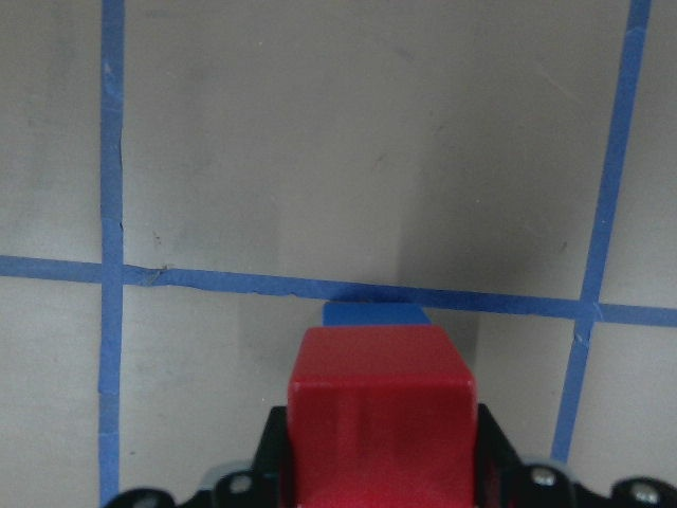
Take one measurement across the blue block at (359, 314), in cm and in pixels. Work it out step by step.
Real span ≈ 4.7 cm
Opposite edges: (323, 314), (425, 314)
Span in the image = 425 - 323 = 102 px
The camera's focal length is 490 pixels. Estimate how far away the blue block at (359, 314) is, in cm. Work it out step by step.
Depth = focal length × real span / span in the image = 490 × 4.7 / 102 = 22.6 cm
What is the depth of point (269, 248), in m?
0.238
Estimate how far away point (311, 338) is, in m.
0.166
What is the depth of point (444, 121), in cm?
23.0
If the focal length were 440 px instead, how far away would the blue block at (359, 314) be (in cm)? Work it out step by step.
Depth = focal length × real span / span in the image = 440 × 4.7 / 102 = 20.3 cm
